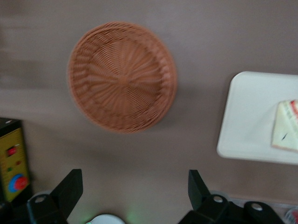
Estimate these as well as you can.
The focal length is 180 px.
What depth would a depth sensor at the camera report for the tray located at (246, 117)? 0.531 m
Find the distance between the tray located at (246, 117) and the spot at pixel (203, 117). 0.125 m
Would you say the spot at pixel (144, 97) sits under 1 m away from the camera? Yep
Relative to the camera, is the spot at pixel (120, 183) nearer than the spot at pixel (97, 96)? Nope
